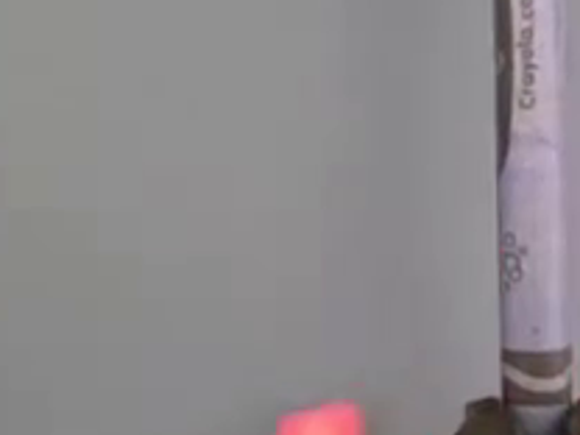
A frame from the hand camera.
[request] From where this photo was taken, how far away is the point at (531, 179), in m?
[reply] 0.096 m
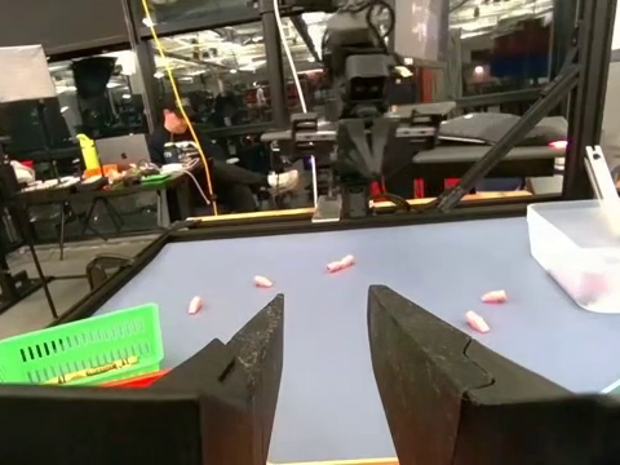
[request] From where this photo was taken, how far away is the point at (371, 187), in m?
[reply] 0.756 m
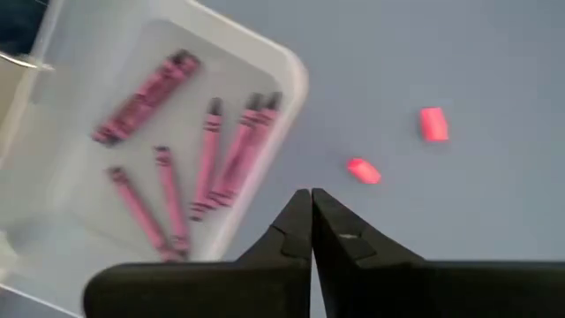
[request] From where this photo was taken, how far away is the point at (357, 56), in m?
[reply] 0.207 m
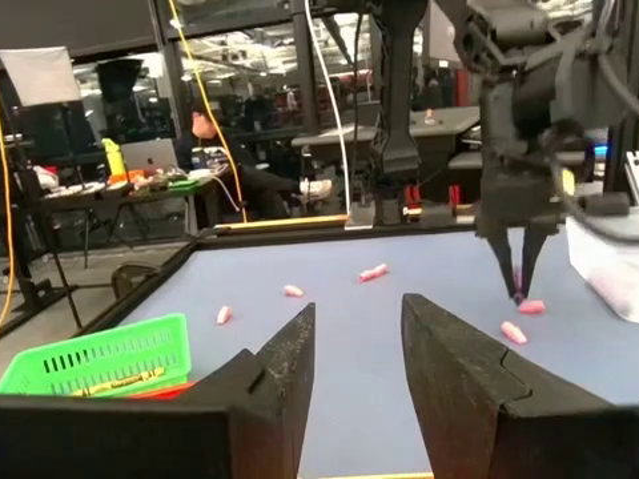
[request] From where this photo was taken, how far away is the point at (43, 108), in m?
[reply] 3.317 m
